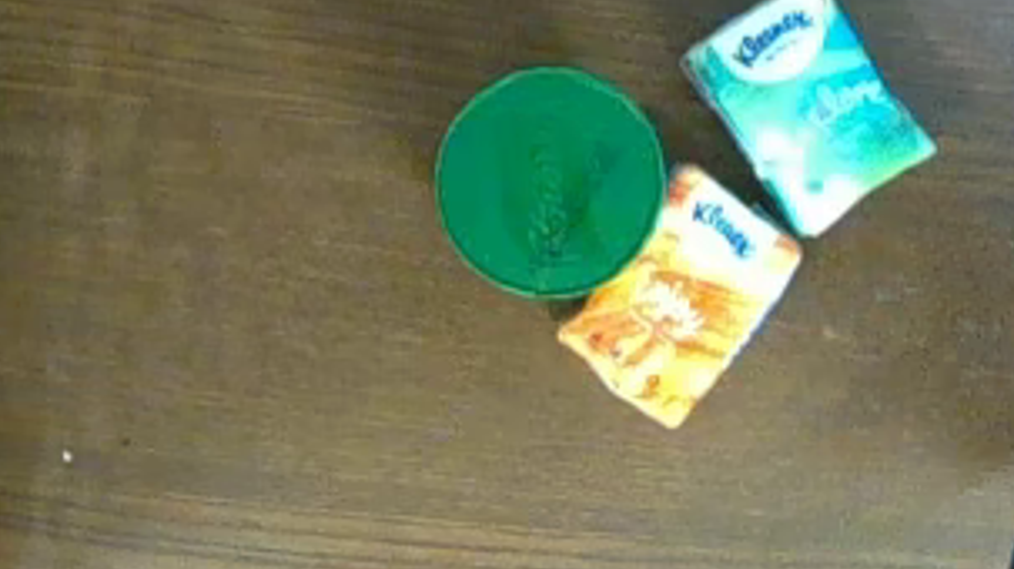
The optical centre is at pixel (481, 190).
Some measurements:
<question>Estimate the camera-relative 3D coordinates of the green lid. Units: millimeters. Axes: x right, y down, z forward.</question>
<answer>[21, -5, 310]</answer>
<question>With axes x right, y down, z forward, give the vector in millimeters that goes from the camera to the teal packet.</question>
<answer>[101, -39, 361]</answer>
